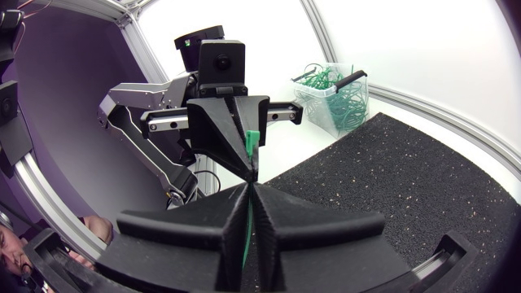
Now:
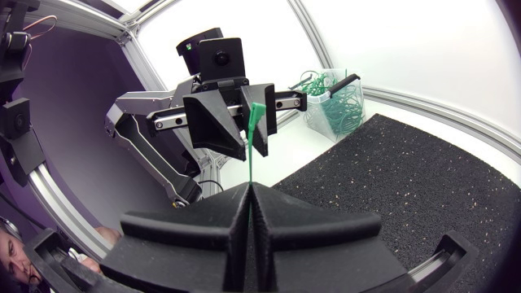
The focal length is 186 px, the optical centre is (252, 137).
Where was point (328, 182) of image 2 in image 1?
[329, 179]
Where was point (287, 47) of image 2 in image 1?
[292, 38]
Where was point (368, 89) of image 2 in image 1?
[373, 87]
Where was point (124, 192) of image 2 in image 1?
[118, 178]
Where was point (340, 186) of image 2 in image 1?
[341, 184]
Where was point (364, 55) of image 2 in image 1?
[370, 53]
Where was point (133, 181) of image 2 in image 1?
[127, 167]
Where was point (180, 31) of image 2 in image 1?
[182, 15]
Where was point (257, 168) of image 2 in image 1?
hidden
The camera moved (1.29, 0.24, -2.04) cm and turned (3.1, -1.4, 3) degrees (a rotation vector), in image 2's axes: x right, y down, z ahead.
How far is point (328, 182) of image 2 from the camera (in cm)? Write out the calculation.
In image 1: (329, 179)
Lens distortion: too large to triangulate
Depth by eye ≈ 41.1 cm
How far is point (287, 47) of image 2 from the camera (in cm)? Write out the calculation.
In image 1: (292, 38)
Lens distortion: too large to triangulate
Depth by eye ≈ 76.7 cm
